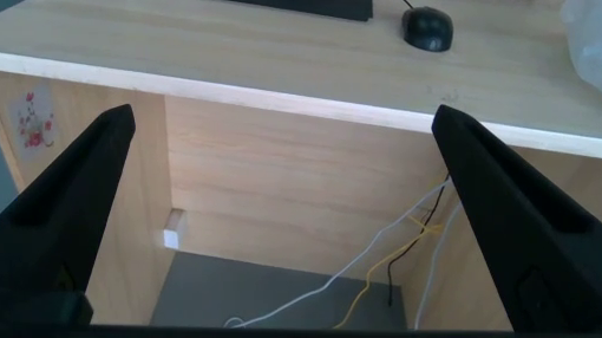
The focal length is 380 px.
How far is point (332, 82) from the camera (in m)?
0.340
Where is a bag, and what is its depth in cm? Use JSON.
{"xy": [597, 13], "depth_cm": 37.0}
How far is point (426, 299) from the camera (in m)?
0.990
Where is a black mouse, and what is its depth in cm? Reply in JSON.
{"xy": [427, 23], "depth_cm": 42.1}
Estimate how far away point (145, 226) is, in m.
0.923
